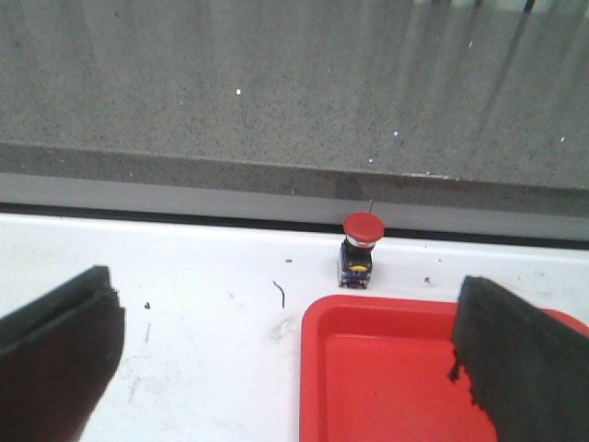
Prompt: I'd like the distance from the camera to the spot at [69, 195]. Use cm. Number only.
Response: 50.7

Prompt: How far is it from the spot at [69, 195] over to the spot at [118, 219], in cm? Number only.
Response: 5.7

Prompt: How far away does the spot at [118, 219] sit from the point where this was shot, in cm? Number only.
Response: 51.9

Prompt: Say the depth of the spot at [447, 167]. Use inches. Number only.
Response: 18.9

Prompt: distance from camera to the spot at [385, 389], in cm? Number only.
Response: 38.0

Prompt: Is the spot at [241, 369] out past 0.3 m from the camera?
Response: yes

